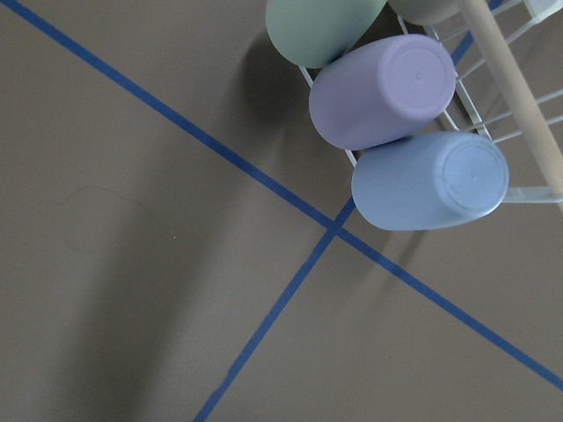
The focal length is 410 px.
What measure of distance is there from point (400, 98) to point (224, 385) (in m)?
0.317

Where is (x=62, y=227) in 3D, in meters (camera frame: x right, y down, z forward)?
(-0.209, 0.017, 0.387)

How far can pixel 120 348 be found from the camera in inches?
15.59

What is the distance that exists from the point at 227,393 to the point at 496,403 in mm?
279

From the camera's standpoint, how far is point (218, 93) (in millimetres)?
388

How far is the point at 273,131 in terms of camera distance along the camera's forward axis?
0.393m

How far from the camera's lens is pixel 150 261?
0.393 m

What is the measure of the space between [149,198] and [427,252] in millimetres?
279

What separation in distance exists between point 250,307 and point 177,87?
0.735 feet

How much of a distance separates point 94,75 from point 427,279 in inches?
14.96

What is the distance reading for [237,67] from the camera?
38.8 centimetres

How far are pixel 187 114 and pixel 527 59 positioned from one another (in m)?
0.339

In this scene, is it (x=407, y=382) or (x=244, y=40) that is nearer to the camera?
(x=244, y=40)

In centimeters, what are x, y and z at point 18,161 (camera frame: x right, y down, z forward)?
(-24.8, -4.5, 38.1)

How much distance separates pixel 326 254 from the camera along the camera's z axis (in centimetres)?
40.2

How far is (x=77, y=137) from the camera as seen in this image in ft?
1.257

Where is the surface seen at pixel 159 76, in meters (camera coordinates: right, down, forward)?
(-0.116, -0.127, 0.384)

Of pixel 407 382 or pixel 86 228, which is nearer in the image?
pixel 86 228

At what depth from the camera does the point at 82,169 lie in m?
0.385

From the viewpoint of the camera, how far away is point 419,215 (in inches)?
10.68
